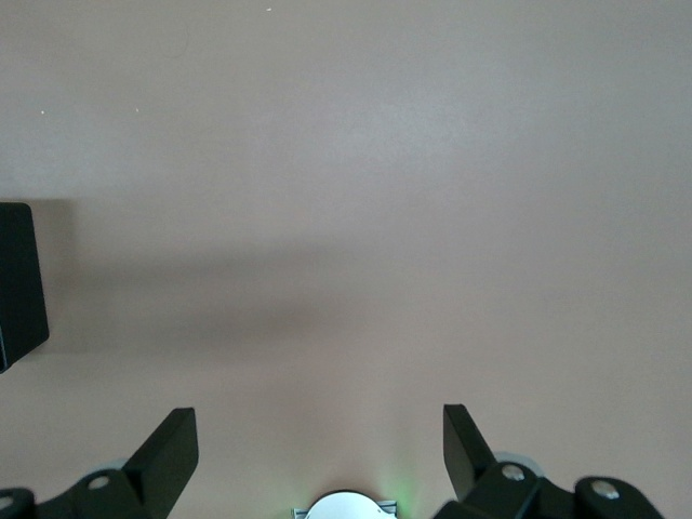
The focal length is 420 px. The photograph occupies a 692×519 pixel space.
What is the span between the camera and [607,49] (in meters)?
0.60

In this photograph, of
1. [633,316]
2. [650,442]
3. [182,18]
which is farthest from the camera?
[650,442]

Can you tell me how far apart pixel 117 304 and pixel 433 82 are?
59.6 centimetres

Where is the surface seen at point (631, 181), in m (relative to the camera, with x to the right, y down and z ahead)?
(0.433, -0.122, 0.633)

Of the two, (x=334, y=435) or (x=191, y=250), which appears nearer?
(x=191, y=250)

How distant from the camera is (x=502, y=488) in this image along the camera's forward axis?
9.8 cm

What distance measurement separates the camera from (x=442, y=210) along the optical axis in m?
0.64

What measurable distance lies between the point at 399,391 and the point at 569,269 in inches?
13.27

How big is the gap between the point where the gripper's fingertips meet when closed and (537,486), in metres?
0.09

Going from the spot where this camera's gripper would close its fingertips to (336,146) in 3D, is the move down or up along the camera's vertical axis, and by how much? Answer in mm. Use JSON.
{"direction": "up", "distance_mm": 230}

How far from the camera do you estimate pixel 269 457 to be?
2.366 feet

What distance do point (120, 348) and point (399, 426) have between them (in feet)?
1.58

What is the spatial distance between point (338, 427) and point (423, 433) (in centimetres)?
14.5

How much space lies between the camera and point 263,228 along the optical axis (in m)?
0.65

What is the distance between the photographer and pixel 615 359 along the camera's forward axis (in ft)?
2.26

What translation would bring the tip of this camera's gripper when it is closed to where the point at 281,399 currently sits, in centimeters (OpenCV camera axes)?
(-10.2, 17.2, 53.6)

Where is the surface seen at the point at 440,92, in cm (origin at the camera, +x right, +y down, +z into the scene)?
(13.4, -24.6, 60.8)

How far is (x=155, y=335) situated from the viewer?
0.68 metres

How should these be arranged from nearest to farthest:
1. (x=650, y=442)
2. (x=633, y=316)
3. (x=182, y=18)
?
(x=182, y=18)
(x=633, y=316)
(x=650, y=442)

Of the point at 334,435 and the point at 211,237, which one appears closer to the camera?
the point at 211,237

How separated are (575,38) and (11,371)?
102.1 cm

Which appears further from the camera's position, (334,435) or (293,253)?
(334,435)

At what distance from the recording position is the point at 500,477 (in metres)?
0.10

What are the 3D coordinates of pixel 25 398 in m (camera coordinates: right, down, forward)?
(-0.543, 0.231, 0.697)

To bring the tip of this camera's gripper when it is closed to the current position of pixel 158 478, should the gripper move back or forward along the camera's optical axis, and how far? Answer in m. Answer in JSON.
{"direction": "back", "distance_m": 0.045}

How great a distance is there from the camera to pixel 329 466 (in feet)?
2.38

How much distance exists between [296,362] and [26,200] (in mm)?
486
